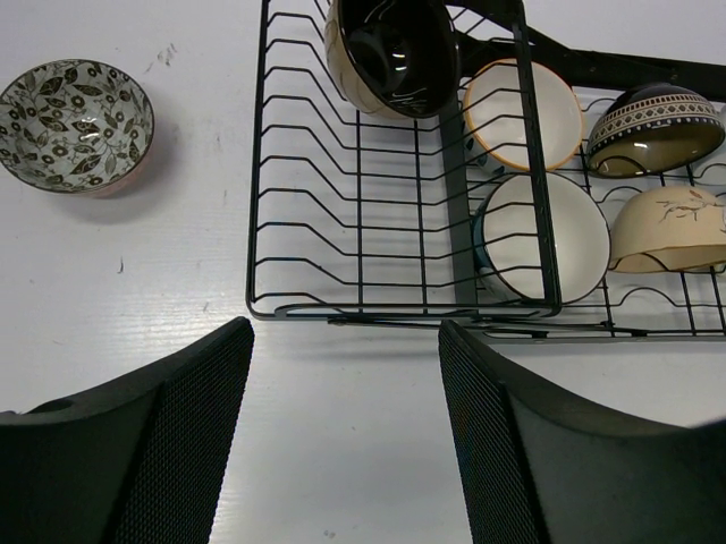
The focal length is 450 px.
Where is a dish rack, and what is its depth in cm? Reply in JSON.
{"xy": [364, 203], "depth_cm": 43.0}
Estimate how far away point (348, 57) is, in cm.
28.2
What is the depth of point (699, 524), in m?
0.040
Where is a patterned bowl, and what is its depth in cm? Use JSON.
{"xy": [661, 127], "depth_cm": 37.6}
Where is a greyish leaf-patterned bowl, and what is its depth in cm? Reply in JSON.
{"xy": [76, 118], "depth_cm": 38.6}
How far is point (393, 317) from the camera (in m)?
0.282
